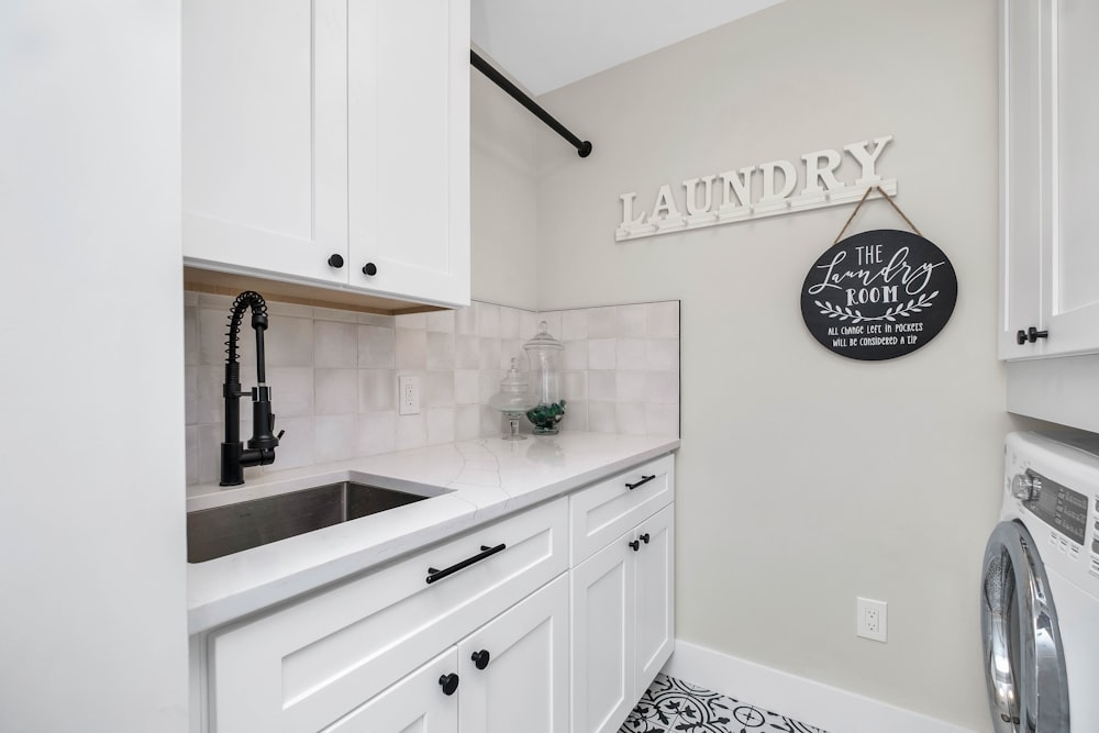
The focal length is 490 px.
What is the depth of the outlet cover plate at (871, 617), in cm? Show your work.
Edges: (871, 598), (871, 640)
Actual size ≈ 13.3 cm
Apparent size = 640 - 598 = 42 px
Depth = focal length · actual size / apparent size = 490 · 13.3 / 42 = 155.2 cm
